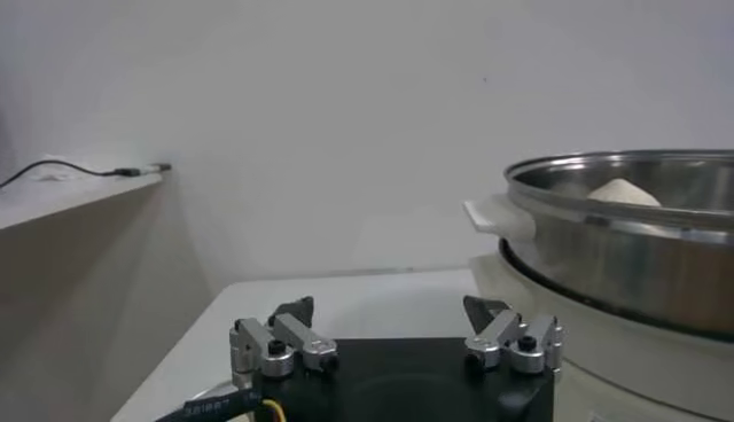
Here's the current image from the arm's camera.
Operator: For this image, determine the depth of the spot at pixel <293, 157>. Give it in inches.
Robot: 25.5 in.
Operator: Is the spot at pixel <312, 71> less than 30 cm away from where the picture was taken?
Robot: No.
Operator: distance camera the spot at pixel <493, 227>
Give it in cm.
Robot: 29.6 cm.
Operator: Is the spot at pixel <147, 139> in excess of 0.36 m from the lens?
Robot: Yes.
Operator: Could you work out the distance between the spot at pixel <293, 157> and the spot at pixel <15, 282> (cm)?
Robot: 60.1 cm.
